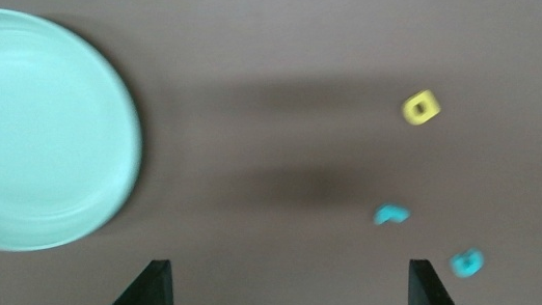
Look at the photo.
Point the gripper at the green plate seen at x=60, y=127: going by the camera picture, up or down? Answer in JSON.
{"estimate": "up"}

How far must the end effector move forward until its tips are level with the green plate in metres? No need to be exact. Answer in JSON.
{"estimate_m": 0.18}

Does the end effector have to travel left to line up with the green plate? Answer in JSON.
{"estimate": true}

